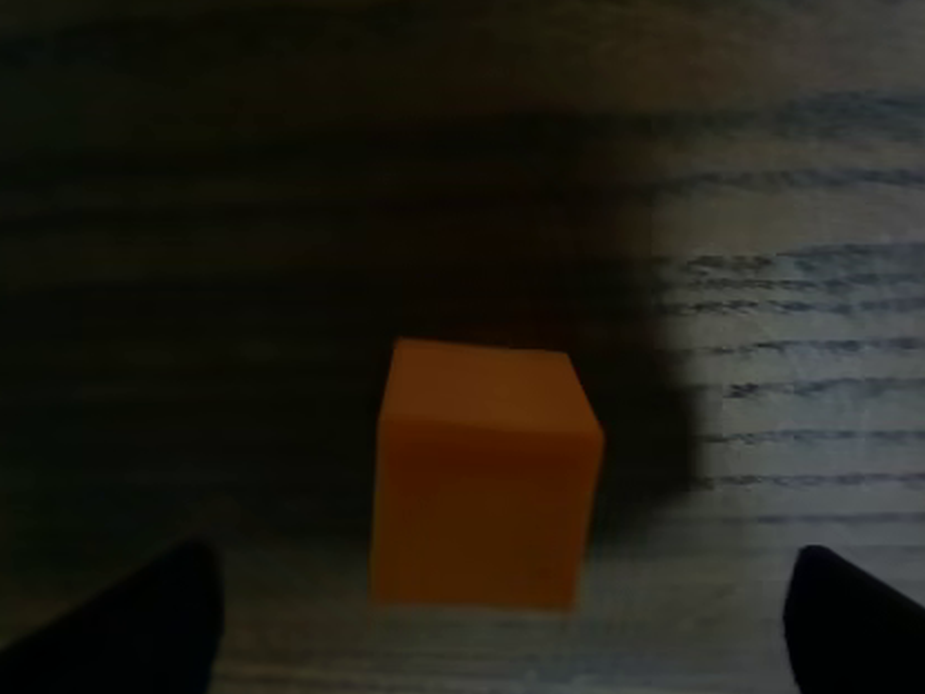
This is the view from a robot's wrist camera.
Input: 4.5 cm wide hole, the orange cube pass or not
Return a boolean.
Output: true
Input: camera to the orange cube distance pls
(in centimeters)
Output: ~8 cm
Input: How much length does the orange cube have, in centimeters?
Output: ~3 cm
